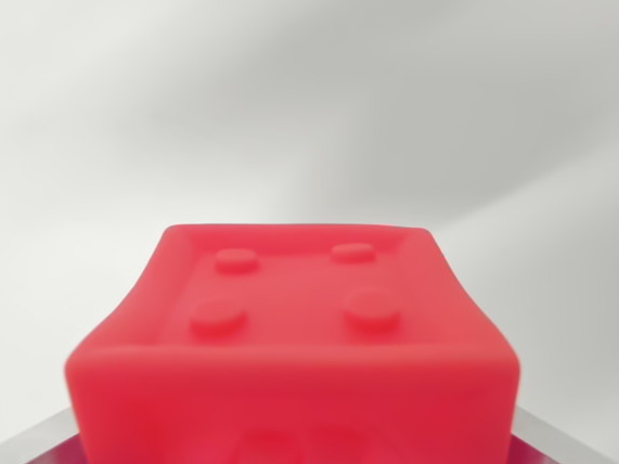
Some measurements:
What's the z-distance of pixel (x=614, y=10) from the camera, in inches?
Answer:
Approximately 7.4 in.
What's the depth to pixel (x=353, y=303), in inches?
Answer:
Approximately 3.1 in.
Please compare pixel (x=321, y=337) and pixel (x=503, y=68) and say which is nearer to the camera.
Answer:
Pixel (x=321, y=337).
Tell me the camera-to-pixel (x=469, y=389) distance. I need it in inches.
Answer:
Approximately 2.8 in.
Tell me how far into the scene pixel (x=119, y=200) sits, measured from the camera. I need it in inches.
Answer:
Approximately 8.3 in.
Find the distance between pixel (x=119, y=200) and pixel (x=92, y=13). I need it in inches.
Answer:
Approximately 2.6 in.
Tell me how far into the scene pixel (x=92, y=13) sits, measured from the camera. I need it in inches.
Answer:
Approximately 7.4 in.
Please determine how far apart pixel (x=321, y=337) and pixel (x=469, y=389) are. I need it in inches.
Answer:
Approximately 0.8 in.
